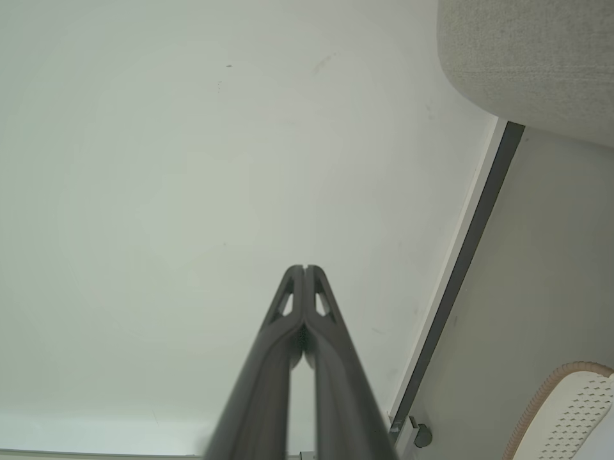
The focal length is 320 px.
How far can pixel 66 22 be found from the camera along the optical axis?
1.679ft

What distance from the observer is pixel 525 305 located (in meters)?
0.598

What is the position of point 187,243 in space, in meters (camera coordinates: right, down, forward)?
(-0.267, 0.031, 0.704)

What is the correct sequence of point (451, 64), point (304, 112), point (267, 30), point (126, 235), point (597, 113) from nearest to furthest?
point (597, 113) < point (451, 64) < point (267, 30) < point (304, 112) < point (126, 235)

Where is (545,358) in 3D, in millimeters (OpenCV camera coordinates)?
(434, 233, 538)

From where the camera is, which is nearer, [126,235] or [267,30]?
[267,30]

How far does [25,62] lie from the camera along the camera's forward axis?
1.741 feet

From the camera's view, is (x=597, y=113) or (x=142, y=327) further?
(x=142, y=327)

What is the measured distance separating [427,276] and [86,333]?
89.7 cm

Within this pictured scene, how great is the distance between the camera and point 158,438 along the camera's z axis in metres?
1.010

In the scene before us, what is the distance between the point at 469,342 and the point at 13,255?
1.090m

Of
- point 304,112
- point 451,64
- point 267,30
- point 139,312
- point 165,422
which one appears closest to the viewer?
point 451,64

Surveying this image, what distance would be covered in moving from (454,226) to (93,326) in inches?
36.72

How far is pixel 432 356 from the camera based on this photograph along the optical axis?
2.999 feet

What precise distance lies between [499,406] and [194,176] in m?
0.803

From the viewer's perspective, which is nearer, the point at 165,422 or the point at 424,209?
the point at 424,209

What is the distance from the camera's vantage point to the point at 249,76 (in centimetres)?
57.0

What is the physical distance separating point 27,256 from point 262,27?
0.697 m

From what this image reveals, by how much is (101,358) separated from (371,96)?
94.7 cm

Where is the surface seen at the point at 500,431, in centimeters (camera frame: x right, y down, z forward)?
(41.3, 43.0, 62.0)

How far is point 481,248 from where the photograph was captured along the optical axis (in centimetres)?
73.9

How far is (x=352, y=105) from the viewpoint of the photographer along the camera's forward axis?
0.603 metres

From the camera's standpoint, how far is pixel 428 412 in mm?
905
